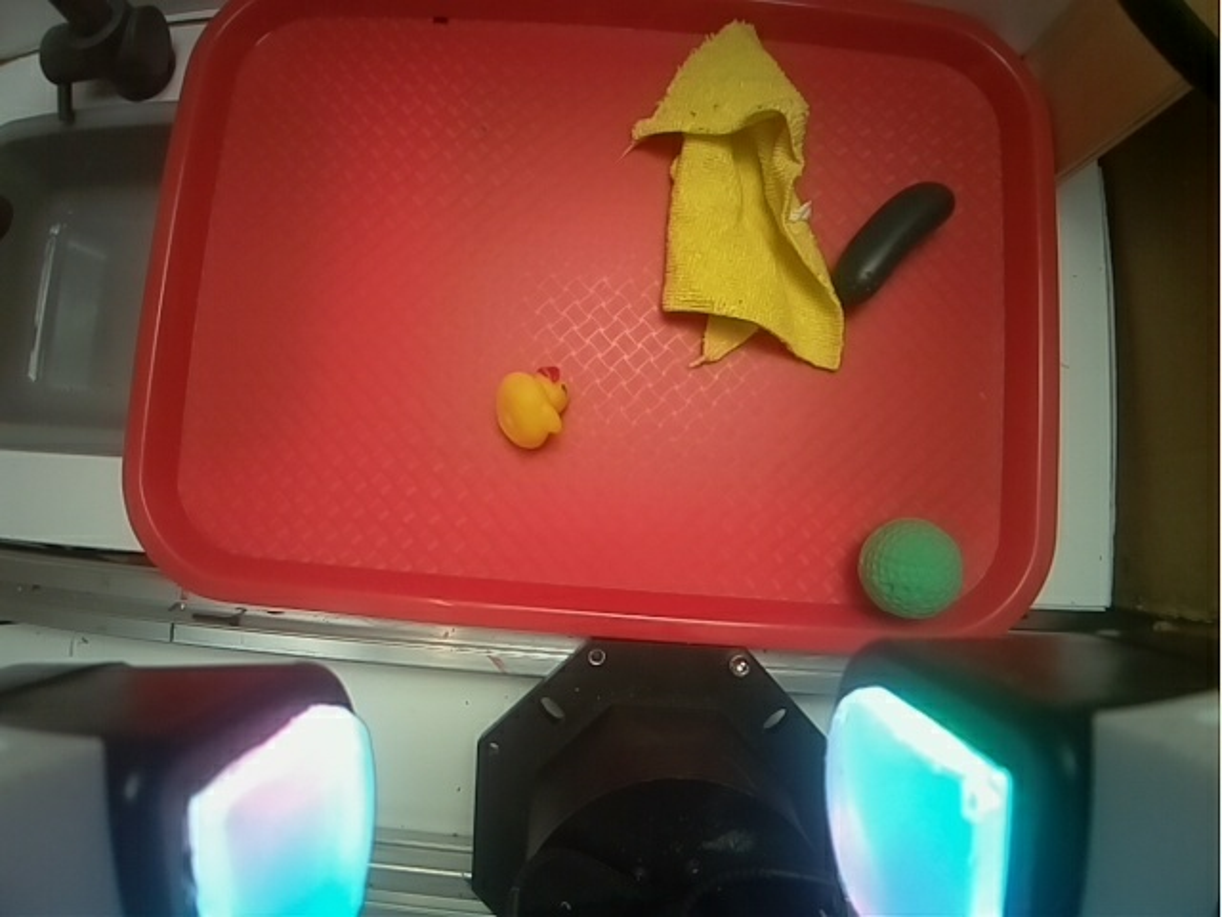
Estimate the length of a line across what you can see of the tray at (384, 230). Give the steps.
Real size ≈ 41.5 cm
Opposite edges: (142, 326), (1056, 326)
Apparent size = 1056 − 142 = 914 px
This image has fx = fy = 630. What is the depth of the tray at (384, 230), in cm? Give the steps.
Depth = focal length × real size ÷ apparent size = 630 × 41.5 ÷ 914 = 28.6 cm
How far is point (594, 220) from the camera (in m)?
0.290
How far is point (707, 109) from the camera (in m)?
0.274
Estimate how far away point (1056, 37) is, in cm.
26.6
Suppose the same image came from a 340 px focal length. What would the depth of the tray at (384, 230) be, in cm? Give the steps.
Depth = focal length × real size ÷ apparent size = 340 × 41.5 ÷ 914 = 15.4 cm
